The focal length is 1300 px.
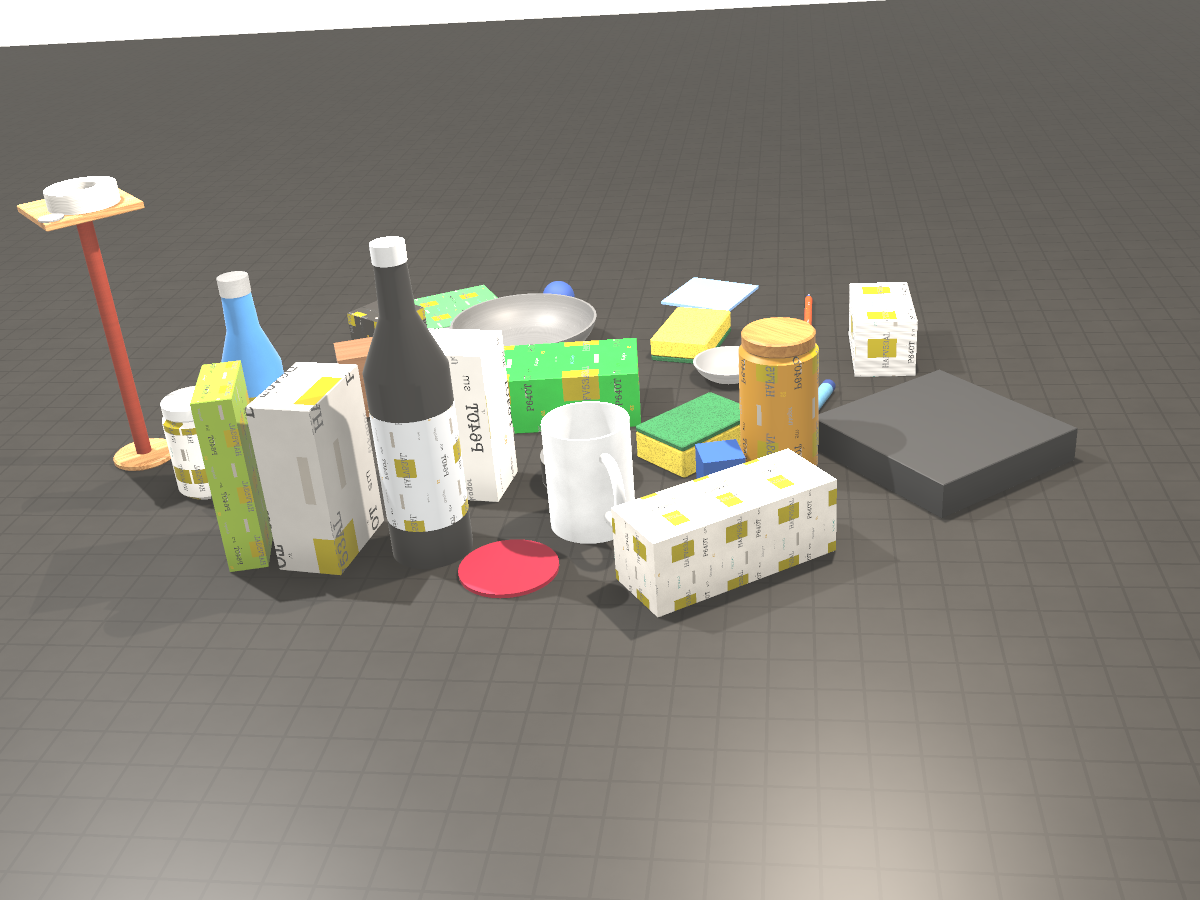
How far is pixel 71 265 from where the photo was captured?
6.829 feet

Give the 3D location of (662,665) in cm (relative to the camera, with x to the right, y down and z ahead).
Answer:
(5.0, 17.3, 104.5)

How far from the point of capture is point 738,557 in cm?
112.2

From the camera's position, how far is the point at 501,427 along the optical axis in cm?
129.6

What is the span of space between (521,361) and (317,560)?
36.3cm

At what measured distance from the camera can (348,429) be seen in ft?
3.92

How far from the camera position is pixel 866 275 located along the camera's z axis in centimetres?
178.9

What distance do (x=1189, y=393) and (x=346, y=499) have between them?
899 millimetres

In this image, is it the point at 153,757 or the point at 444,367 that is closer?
the point at 153,757

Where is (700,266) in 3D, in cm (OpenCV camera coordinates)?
(14.4, -26.3, 186.9)

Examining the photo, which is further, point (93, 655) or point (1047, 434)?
point (1047, 434)

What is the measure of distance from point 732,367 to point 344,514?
54.3 centimetres

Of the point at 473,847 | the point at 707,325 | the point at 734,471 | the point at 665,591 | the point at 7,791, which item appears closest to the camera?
the point at 473,847

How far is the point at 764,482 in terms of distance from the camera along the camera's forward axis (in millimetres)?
1146

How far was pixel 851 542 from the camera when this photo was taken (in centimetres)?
118.7

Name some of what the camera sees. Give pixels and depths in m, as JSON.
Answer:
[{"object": "bowl", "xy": [531, 318], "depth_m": 1.687}]

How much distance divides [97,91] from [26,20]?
98.4 cm

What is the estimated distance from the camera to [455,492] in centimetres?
118.1
